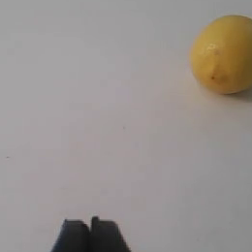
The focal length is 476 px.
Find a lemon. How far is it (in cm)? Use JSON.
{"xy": [231, 53], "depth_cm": 33.6}
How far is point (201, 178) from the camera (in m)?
0.304
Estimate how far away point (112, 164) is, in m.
0.316
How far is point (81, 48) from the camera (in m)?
0.429
